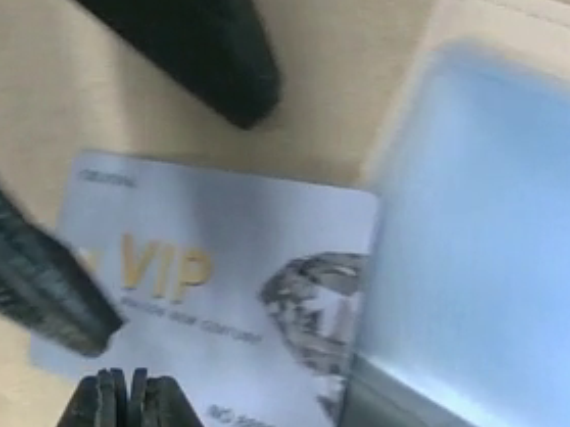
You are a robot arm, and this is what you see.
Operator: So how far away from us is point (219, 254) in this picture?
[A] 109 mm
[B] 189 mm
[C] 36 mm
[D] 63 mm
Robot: B
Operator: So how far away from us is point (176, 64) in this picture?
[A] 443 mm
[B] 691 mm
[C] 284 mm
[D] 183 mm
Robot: D
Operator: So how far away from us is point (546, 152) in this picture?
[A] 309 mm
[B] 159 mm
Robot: B
